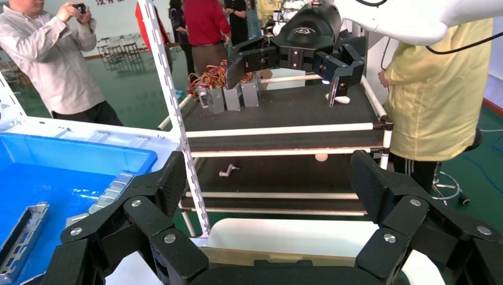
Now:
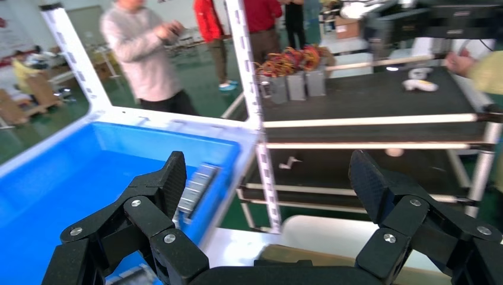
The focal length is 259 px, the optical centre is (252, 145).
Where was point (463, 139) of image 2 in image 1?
[367, 144]
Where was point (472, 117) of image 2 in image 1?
[372, 126]
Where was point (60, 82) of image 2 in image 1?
out of view
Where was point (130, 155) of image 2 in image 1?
[46, 166]
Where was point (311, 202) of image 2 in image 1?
[248, 206]
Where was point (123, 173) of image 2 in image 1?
[36, 185]
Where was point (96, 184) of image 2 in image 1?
[1, 198]
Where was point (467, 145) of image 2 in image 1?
[370, 149]
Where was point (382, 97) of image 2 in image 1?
[307, 108]
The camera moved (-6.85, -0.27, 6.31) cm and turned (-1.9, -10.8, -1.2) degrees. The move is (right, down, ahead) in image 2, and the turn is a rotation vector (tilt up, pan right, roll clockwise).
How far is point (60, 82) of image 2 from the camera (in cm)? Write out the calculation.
Match in image 1: out of view, so can't triangulate
Depth ≈ 410.7 cm
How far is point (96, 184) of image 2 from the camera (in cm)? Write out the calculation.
Match in image 1: (1, 198)
Lens distortion: small
Corrected for the turn = (1, 198) rotated by (1.9, 10.8, 1.2) degrees = (82, 178)
Disparity in x = 82 - 96 = -14 px
Pixels from centre = 82 - 252 = -170 px
Depth = (focal length × move right - pixels from centre × move ahead) / disparity = (259 × (-6.85) - (-170) × 6.31) / (-14) = (-1774.15 - (-1072.7)) / (-14) = -701.45 / (-14) = 50.1 cm
